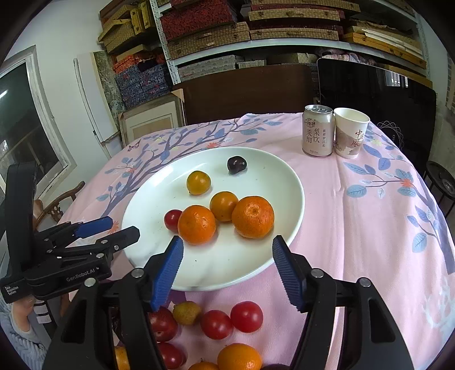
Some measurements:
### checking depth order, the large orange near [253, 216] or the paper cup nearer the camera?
The large orange.

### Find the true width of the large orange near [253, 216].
46 millimeters.

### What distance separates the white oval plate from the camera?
184 millimeters.

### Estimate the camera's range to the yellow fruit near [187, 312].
132 millimeters.

